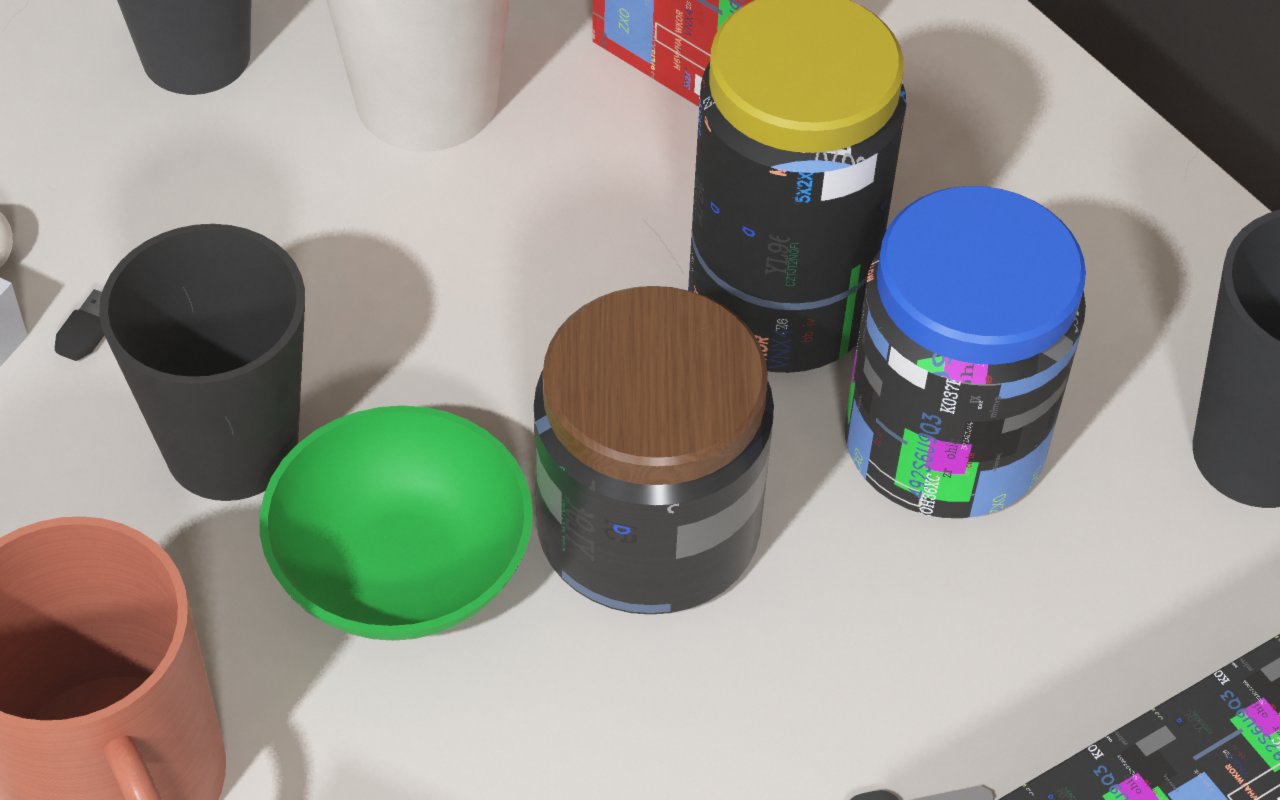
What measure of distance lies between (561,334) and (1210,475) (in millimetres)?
258

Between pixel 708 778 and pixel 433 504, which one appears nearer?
pixel 708 778

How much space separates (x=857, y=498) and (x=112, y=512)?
0.28 m

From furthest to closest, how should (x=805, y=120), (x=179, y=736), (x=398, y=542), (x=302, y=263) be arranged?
(x=302, y=263) > (x=398, y=542) > (x=805, y=120) > (x=179, y=736)

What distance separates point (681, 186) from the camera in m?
0.98

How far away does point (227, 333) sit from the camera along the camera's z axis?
883 millimetres

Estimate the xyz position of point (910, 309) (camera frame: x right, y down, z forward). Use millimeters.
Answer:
(91, -30, 805)

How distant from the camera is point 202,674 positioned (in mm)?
767

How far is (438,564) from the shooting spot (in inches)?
33.99

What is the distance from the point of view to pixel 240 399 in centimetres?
82.2

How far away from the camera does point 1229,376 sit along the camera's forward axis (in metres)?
0.84

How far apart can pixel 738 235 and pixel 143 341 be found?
21.7 cm

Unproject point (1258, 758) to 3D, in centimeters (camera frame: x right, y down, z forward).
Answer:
(20.3, 11.8, 78.5)

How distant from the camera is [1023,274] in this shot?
32.04 inches

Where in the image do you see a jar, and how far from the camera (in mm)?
(651, 449), 783 mm

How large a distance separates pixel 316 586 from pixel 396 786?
0.08 metres

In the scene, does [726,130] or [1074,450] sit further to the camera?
[1074,450]

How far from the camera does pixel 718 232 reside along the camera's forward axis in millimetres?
869
